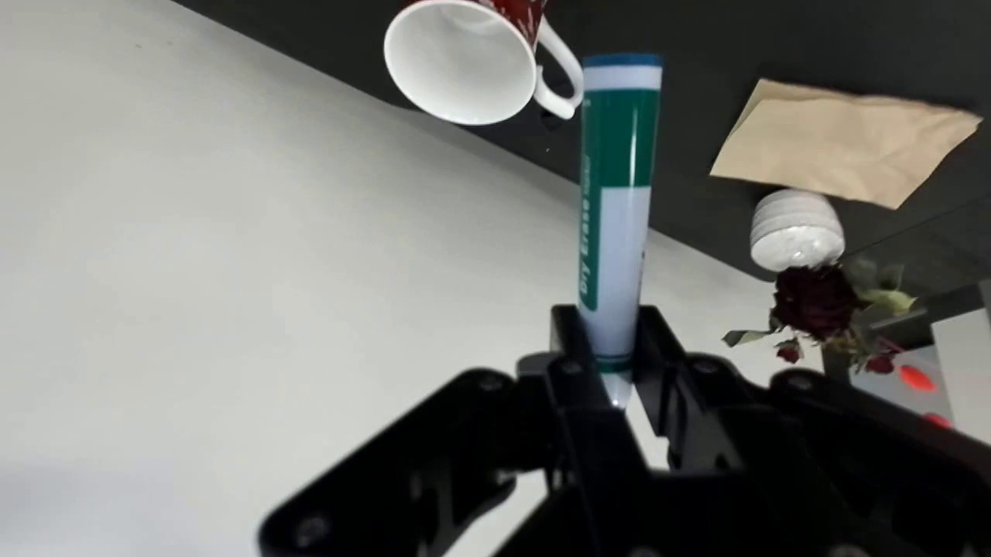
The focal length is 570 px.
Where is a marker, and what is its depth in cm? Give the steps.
Pixel: (622, 140)
Opposite edges: (579, 229), (647, 232)
Apparent span = √((647 - 579)² + (232 - 229)²) = 68 px
Real span ≈ 1.7 cm
Depth = focal length × real span / apparent span = 570 × 1.7 / 68 = 14.2 cm
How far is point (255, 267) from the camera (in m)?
0.529
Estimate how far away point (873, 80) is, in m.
0.410
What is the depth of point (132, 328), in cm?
47.7
